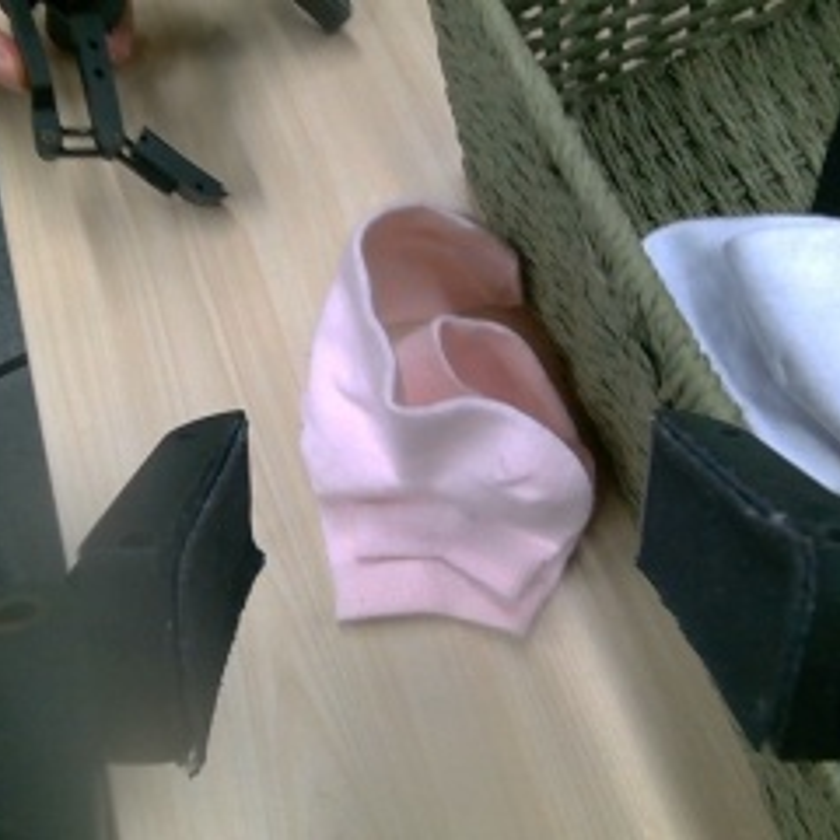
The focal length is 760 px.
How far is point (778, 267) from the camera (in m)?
0.202
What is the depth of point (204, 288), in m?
0.306
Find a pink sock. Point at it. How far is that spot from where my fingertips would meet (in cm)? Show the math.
Where the fingertips would meet: pixel (440, 463), depth: about 11.2 cm
Pink sock: pixel (446, 453), depth: about 20.3 cm
Ahead = object depth - fingertip depth = 20.3 - 11.2 = 9.1 cm
Right of the fingertips: about 0.9 cm
Down from the fingertips: about 0.3 cm
Total distance = sqrt(ahead^2 + right^2 + down^2) = sqrt(9.1^2 + 0.9^2 + 0.3^2) = 9.1 cm
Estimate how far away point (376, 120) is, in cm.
30.9
